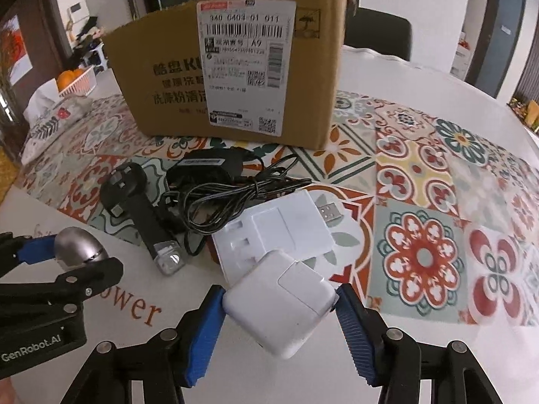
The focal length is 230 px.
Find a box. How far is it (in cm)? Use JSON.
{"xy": [154, 52], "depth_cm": 14.1}
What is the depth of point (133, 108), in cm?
20.6
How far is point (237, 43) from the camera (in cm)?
13.2
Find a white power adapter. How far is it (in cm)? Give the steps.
Pixel: (282, 298)
Edge pixels: (248, 273), (313, 330)
Span in pixels = sqrt((313 - 248)^2 + (330 - 273)^2) = 86 px
True span: about 4.0 cm
Depth = focal length * true span / span in pixels = 230 * 4.0 / 86 = 10.7 cm
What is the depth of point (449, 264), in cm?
15.4
